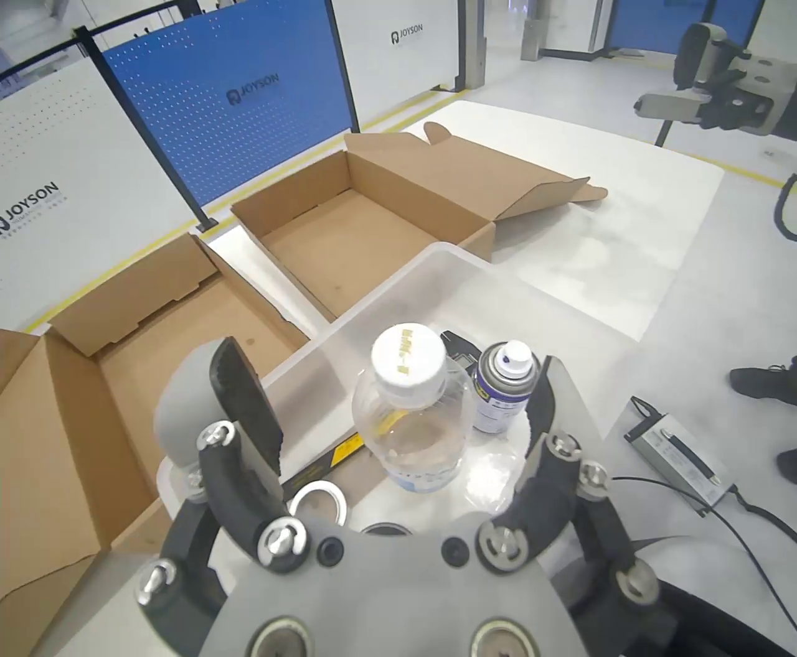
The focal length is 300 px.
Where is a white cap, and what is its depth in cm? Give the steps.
Position in the image: (513, 361)
Endpoints: (500, 346), (527, 373)
Apparent size = √((527 − 500)² + (373 − 346)²) = 38 px
Actual size ≈ 2.3 cm
Depth = focal length × actual size ÷ apparent size = 300 × 2.3 ÷ 38 = 18.2 cm
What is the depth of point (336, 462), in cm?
26.7
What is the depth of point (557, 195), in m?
0.393
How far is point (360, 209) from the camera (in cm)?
50.2
